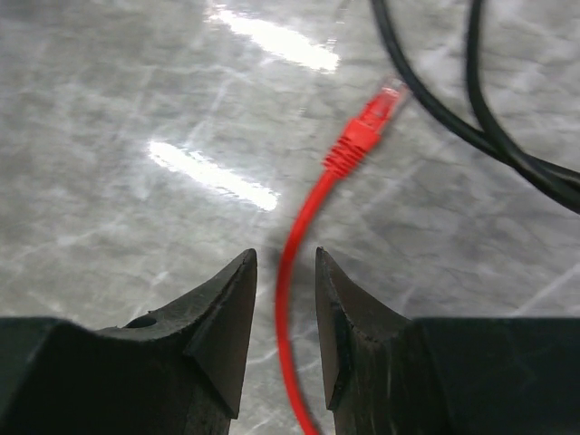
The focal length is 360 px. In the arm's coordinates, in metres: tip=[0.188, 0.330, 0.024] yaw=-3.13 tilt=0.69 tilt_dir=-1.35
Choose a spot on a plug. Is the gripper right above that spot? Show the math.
Plug: pixel (376, 110)
Spot straight below the gripper: (288, 252)
Error right in the picture ≈ 0.036 m
Error up in the picture ≈ 0.061 m
Picture right, in the arm's axes = (cos(yaw), sin(yaw)) = (cos(-3.13), sin(-3.13)) = (-1.000, -0.012)
Picture up, in the arm's axes = (-sin(yaw), cos(yaw)) = (0.012, -1.000)
Move = error right * picture right + error up * picture up = 0.036 * (-1.000, -0.012) + 0.061 * (0.012, -1.000) = (-0.035, -0.061) m
Target = tip + move = (0.188, 0.330) + (-0.035, -0.061) = (0.153, 0.269) m
Length of the move = sqrt((-0.035)^2 + (-0.061)^2) = 0.070 m
Lined up (within 0.02 m)? 0.070 >= 0.02, so no
